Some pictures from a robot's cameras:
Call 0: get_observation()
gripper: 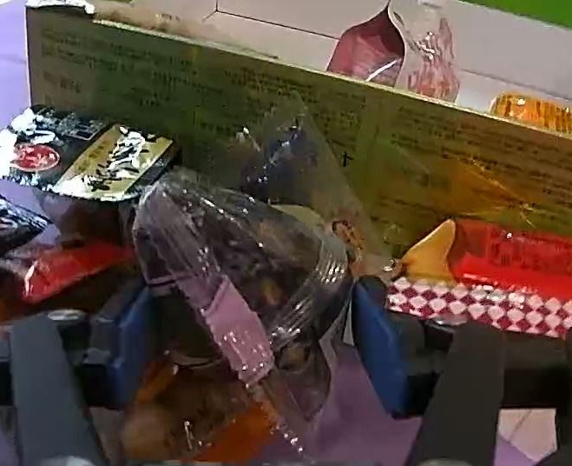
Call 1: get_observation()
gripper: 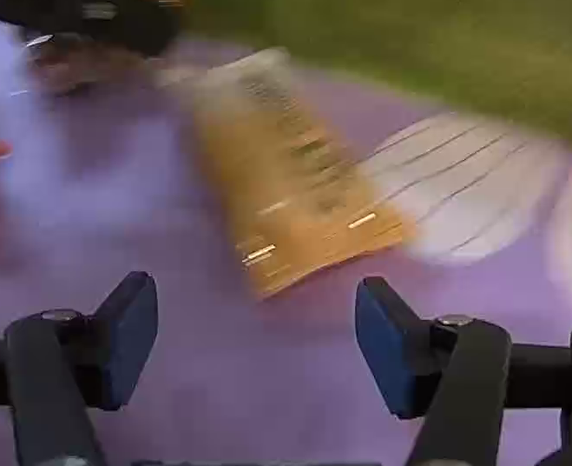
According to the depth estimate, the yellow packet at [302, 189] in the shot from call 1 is 20.8 centimeters from the camera.
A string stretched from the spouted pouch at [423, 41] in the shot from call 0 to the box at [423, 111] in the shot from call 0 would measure 3.7 centimeters.
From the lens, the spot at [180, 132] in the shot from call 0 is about 23.1 centimeters away.
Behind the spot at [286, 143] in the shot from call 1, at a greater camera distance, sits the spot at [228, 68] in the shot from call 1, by 3.6 centimeters.
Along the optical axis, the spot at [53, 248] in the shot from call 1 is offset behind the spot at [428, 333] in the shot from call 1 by 9.8 centimeters.
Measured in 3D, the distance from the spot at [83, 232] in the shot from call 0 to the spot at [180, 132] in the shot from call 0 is 7.9 centimeters.
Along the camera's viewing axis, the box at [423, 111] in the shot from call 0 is 19.9 centimeters out.
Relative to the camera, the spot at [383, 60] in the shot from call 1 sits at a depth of 24.8 centimeters.
